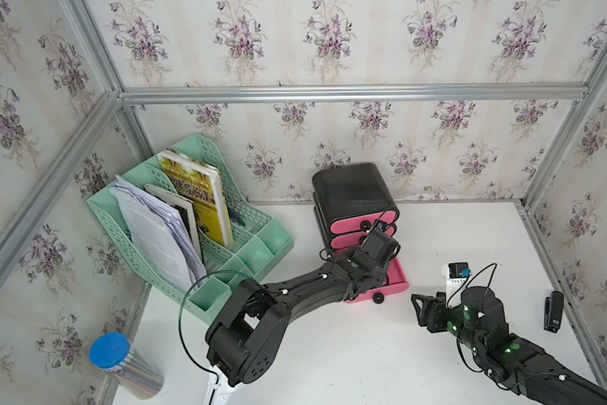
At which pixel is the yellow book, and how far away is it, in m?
(197, 181), 0.941 m
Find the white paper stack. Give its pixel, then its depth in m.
(179, 262), 0.882 m
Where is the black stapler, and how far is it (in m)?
(553, 311), 0.947 m
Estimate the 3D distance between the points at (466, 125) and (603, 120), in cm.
32.5
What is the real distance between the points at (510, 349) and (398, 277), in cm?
42.7
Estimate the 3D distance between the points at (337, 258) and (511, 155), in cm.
73.9
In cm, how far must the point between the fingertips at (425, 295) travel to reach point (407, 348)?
15.7
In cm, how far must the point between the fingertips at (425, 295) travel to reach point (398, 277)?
17.7
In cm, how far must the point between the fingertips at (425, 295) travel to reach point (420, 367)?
17.7
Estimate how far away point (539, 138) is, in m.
1.091
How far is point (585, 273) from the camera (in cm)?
102.8
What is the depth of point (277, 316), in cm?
52.1
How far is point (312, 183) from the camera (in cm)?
107.3
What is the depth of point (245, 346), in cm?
52.7
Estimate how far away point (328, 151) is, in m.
1.137
